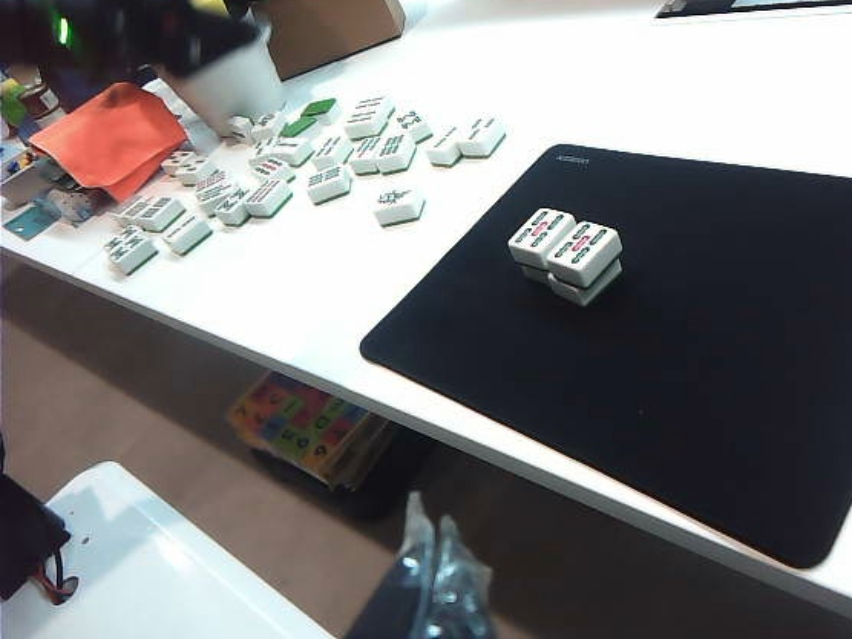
Is the orange cloth at (114, 141) thinner than 9 centimetres in width?
(1) Yes
(2) No
Answer: 2
what move in the camera's directions, left/right, up/down and forward/back, gets the orange cloth at (114, 141) to where the plant pot at (239, 83) is?
(1) left: 16.4 centimetres, down: 7.9 centimetres, forward: 0.5 centimetres
(2) left: 16.4 centimetres, up: 7.9 centimetres, forward: 0.5 centimetres
(3) right: 16.4 centimetres, up: 7.9 centimetres, forward: 0.5 centimetres
(4) right: 16.4 centimetres, down: 7.9 centimetres, forward: 0.5 centimetres
Answer: 3
